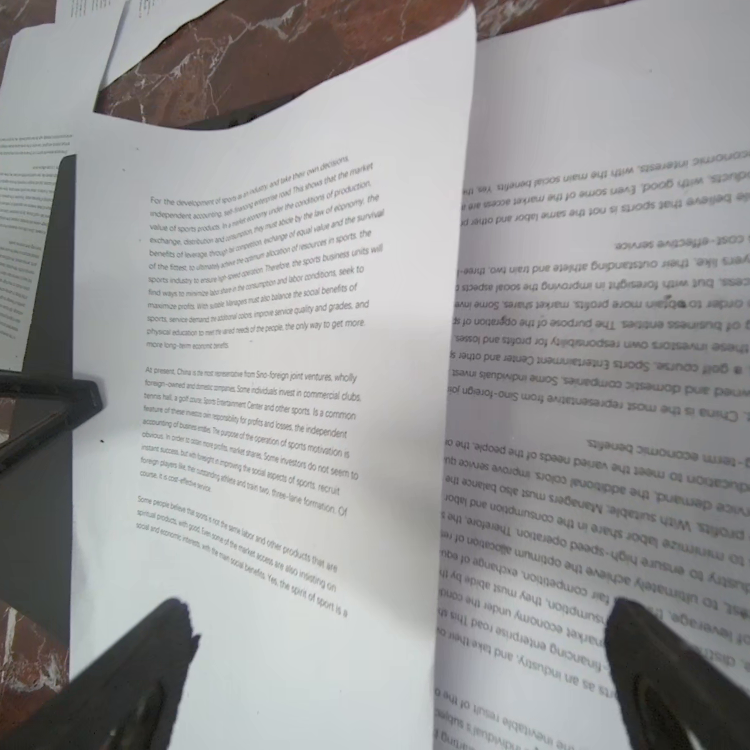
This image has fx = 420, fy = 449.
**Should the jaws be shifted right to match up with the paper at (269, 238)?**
Nope

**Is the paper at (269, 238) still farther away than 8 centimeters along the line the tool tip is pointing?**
Yep

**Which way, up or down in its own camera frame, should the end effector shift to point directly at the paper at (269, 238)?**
Up

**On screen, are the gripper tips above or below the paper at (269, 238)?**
Below

